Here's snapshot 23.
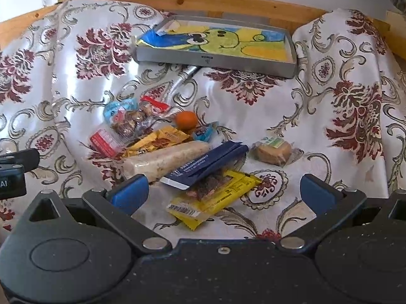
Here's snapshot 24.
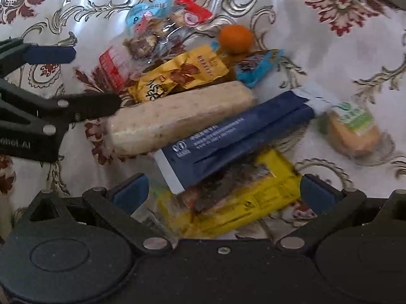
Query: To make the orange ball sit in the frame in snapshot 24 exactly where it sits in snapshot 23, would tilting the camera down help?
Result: No.
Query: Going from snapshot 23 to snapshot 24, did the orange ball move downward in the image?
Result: No.
